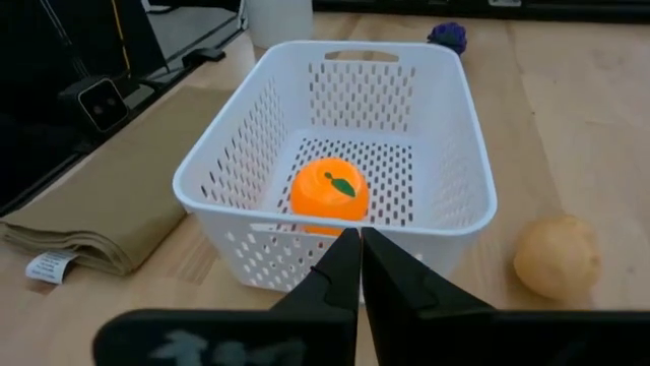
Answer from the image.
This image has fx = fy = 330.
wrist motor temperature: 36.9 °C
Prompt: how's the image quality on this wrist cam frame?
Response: It's evenly lit and clear enough to make things out, but a bit soft overall.

Prompt: Judging by depth only, is the spot at 206,111 nearer to the viewer than the spot at 332,185? Answer yes or no.
Response: no

Prompt: Which would the camera see as farther away: the spot at 197,26 or the spot at 403,255?
Response: the spot at 197,26

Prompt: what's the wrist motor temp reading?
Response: The wrist motor is reading 36.9 °C.

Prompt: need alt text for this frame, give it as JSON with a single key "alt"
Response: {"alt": "Wrist camera view of a white perforated basket with a toy orange inside, on a wooden table next to a folded brown cloth and a round tan object"}

Prompt: Is it the spot at 76,170 or the orange at 327,190 that's closer to the camera?
Response: the orange at 327,190

Prompt: Let me know whether the spot at 283,260 is farther from the camera than 10 cm. Answer yes or no.
Response: yes

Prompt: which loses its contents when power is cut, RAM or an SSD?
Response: RAM

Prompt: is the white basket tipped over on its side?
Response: No, it's upright.

